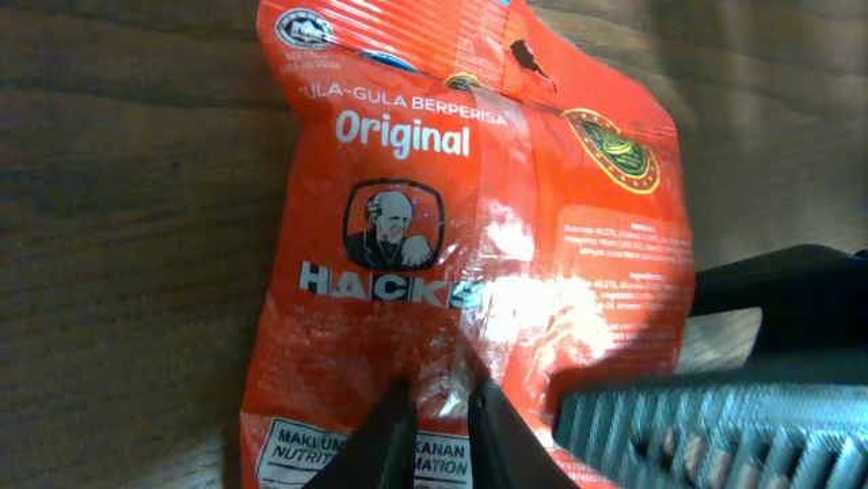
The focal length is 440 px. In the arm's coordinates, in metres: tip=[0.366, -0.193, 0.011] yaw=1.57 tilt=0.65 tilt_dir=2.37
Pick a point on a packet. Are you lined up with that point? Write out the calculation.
Packet: at (483, 249)
Where the gripper would land if lowered vertically: (432, 400)
Gap right in the picture ≈ 0.002 m
Gap up in the picture ≈ 0.033 m
Picture right, in the arm's axes = (cos(yaw), sin(yaw)) = (cos(1.57), sin(1.57)) = (0.001, 1.000)
Picture up, in the arm's axes = (-sin(yaw), cos(yaw)) = (-1.000, 0.001)
Move = gap right · picture right + gap up · picture up = 0.002 · (0.001, 1.000) + 0.033 · (-1.000, 0.001) = (-0.033, 0.002) m
Goal = tip + move = (0.366, -0.193) + (-0.033, 0.002) = (0.333, -0.191) m
Length of the move = √((-0.033)² + 0.002²) = 0.033 m
Lined up (within 0.02 m)? 0.033 ≥ 0.02, so no
